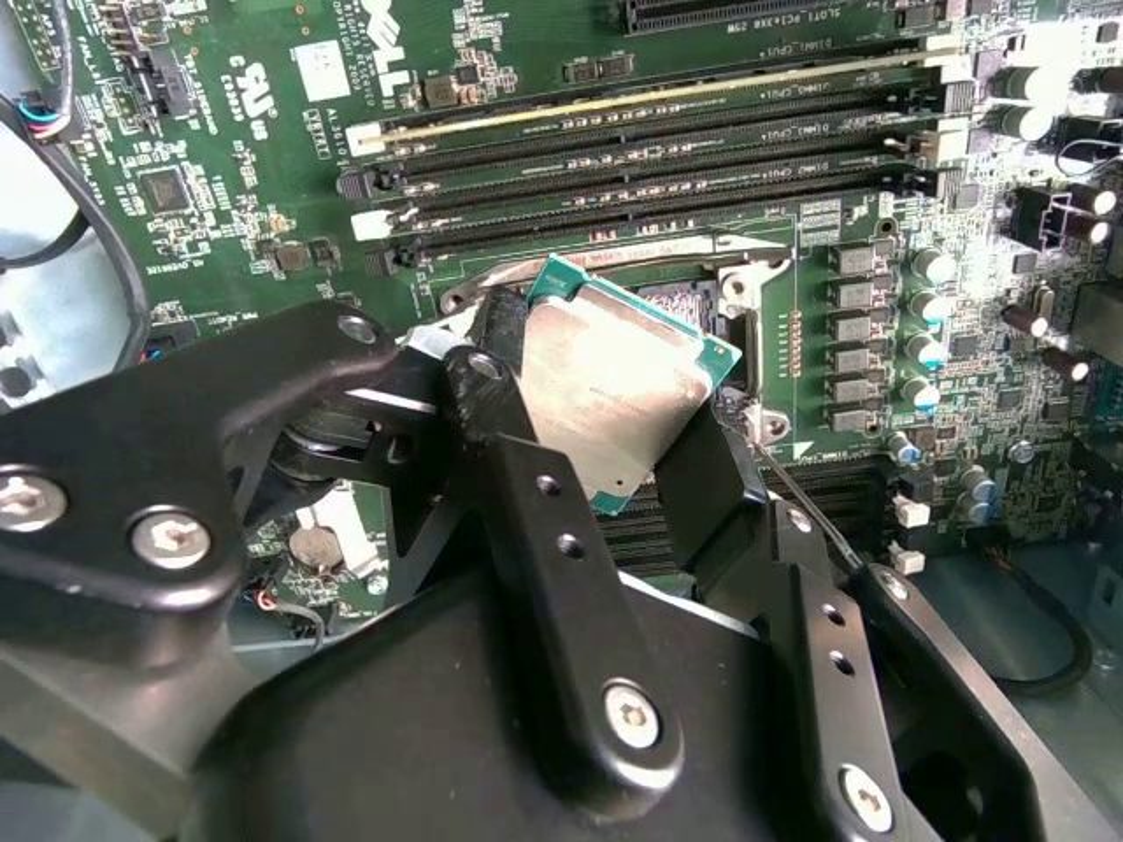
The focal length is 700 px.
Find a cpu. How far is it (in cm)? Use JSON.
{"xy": [616, 378], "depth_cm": 13.8}
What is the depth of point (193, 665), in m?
0.062
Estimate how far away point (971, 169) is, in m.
0.190
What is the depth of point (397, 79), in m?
0.179
